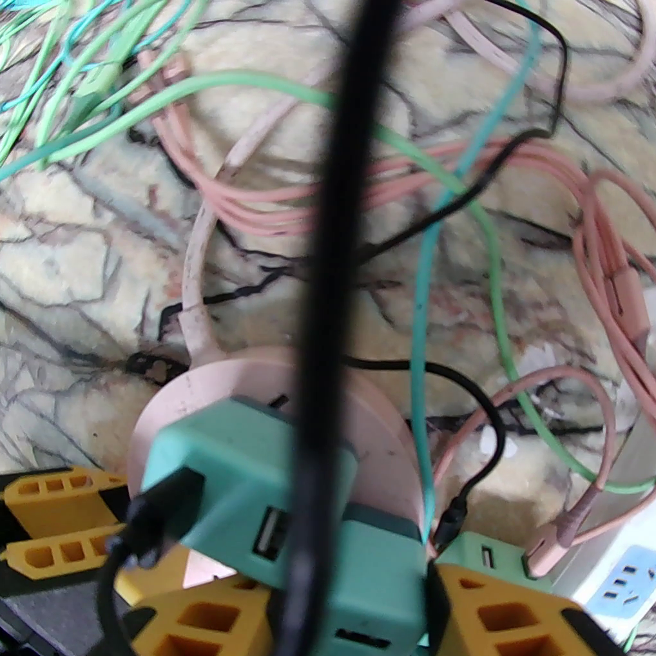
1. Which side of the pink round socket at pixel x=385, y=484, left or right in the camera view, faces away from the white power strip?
left
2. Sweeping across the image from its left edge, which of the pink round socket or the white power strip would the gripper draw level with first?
the pink round socket
